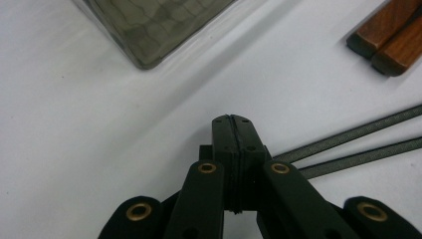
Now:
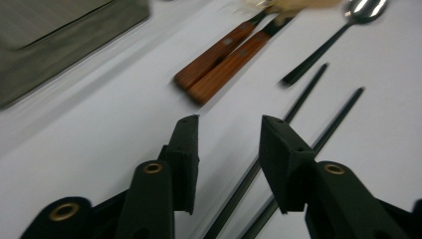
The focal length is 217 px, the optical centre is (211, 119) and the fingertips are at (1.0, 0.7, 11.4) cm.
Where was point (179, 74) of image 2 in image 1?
[365, 28]
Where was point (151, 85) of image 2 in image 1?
[315, 43]
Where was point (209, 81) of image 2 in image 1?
[412, 40]
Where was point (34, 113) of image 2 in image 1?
[179, 74]
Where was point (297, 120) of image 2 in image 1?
out of view
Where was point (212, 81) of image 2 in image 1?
[417, 40]
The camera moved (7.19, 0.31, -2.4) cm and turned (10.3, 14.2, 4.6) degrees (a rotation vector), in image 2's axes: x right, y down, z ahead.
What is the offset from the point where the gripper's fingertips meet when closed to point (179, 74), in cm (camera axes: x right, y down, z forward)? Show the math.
Match in image 1: (365, 28)
Lens distortion: small
Corrected for the turn = (365, 28) rotated by (-10.3, -14.2, -4.6) degrees = (284, 71)
Parallax in x = 284 − 179 = 105 px
Pixels from centre = 284 − 211 = 73 px
Depth = (focal length × move right − pixels from centre × move ahead) ÷ parallax = (217 × 7.19 − 73 × (-2.4)) ÷ 105 = (1560.23 − (-175.2)) ÷ 105 = 1735.43 ÷ 105 = 16.5 cm
Right of the camera = (x − centre x) × depth ÷ focal length = (179 − 211) × 16.5 ÷ 217 = -2.4 cm
Down from the camera = (y − centre y) × depth ÷ focal length = (74 − 119) × 16.5 ÷ 217 = -3.4 cm
From the fingertips = (right, down, depth) − fingertips = (-2.4, -3.4, 16.5) − (1.0, 0.7, 11.4) = (-3.4, -4.1, 5.1) cm
If I closed now, would that point be between the fingertips? no
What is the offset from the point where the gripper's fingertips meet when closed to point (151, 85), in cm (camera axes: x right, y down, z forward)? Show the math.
Match in image 1: (315, 43)
Lens distortion: small
Corrected for the turn = (315, 43) rotated by (-10.3, -14.2, -4.6) degrees = (248, 84)
Parallax in x = 248 − 151 = 97 px
Pixels from centre = 248 − 211 = 37 px
Depth = (focal length × move right − pixels from centre × move ahead) ÷ parallax = (217 × 7.19 − 37 × (-2.4)) ÷ 97 = (1560.23 − (-88.8)) ÷ 97 = 1649.03 ÷ 97 = 17.0 cm
Right of the camera = (x − centre x) × depth ÷ focal length = (151 − 211) × 17.0 ÷ 217 = -4.7 cm
Down from the camera = (y − centre y) × depth ÷ focal length = (85 − 119) × 17.0 ÷ 217 = -2.7 cm
From the fingertips = (right, down, depth) − fingertips = (-4.7, -2.7, 17.0) − (1.0, 0.7, 11.4) = (-5.7, -3.4, 5.6) cm
If I closed now, would that point be between the fingertips? no
